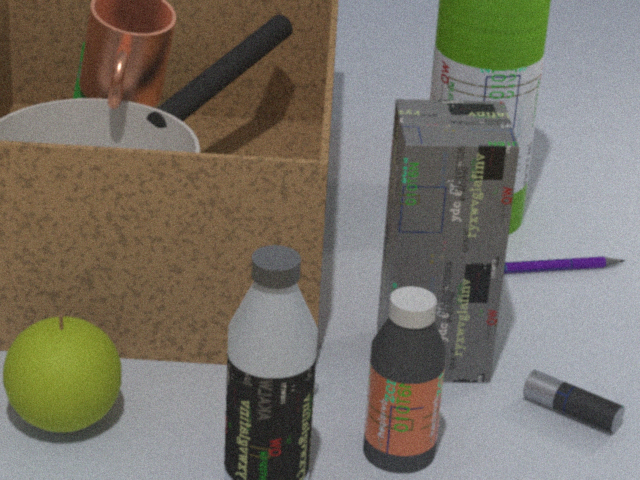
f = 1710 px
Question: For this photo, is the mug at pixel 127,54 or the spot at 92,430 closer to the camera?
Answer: the spot at 92,430

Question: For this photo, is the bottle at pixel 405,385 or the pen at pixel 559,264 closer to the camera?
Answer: the bottle

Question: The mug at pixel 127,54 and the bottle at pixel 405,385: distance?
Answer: 0.40 m

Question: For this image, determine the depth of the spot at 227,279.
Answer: 1.21 m

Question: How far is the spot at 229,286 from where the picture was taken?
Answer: 1.21 m

